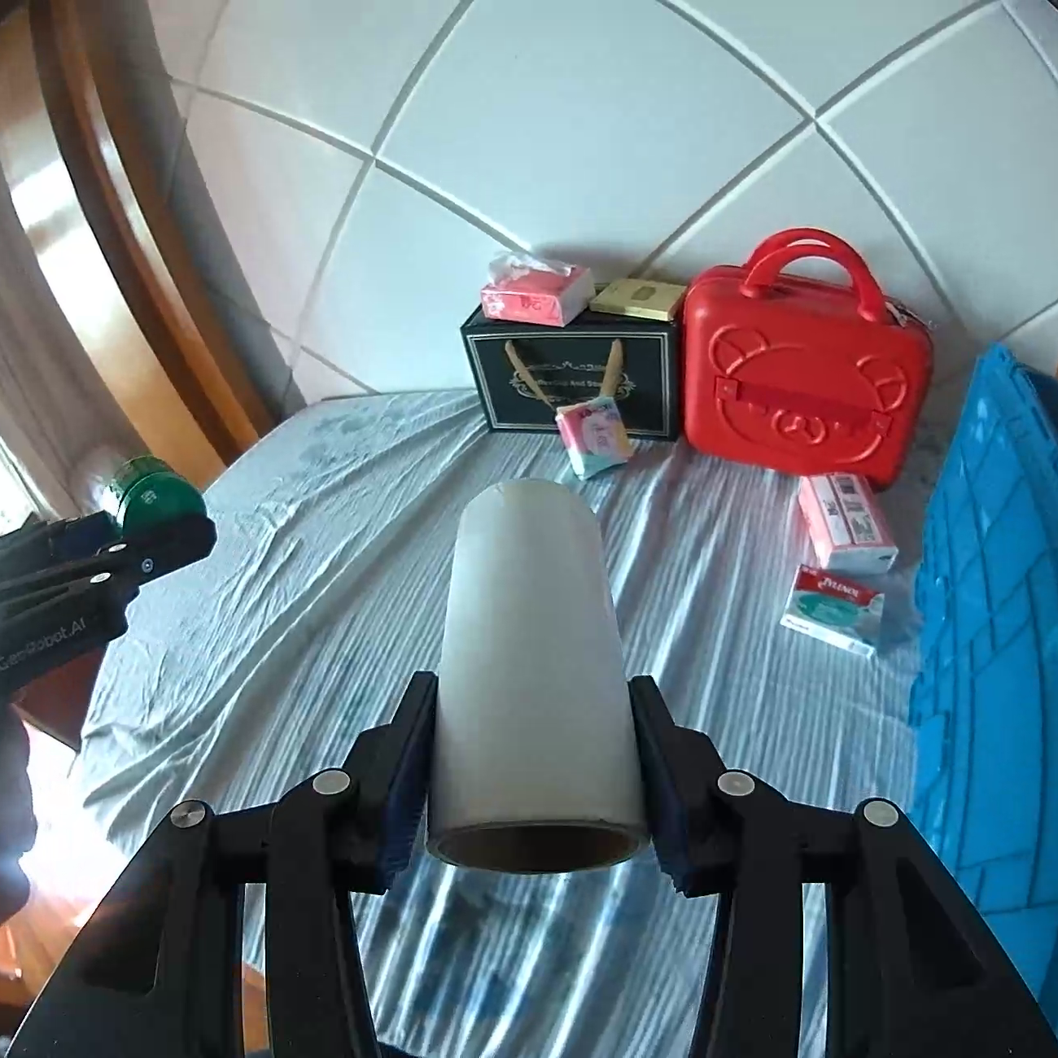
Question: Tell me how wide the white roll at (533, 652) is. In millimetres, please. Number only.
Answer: 41

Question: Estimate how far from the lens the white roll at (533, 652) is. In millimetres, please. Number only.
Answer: 101

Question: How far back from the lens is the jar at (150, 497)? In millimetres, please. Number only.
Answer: 155

